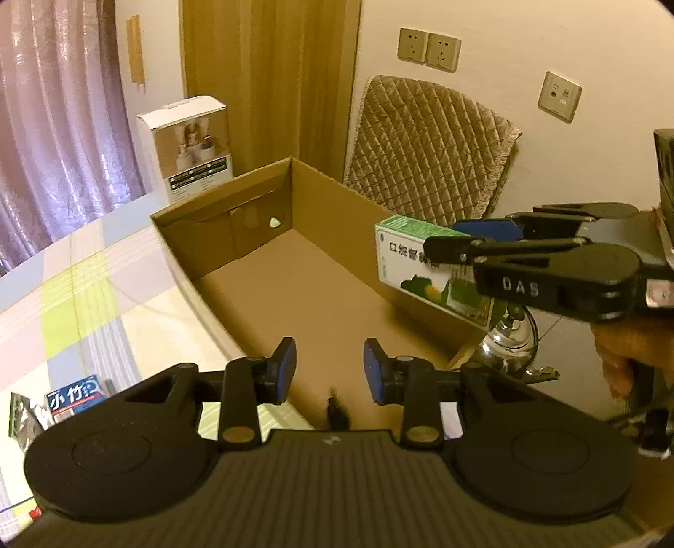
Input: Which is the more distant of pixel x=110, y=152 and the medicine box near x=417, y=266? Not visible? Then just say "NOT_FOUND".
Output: pixel x=110, y=152
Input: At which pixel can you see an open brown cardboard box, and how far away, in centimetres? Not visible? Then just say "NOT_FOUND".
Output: x=303, y=295, 41cm
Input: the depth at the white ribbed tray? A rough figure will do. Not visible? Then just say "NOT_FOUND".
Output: NOT_FOUND
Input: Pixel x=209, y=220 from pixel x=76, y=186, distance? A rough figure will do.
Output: around 120cm
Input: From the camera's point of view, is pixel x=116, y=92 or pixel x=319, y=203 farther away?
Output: pixel x=116, y=92
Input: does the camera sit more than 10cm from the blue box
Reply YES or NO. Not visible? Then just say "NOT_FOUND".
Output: YES
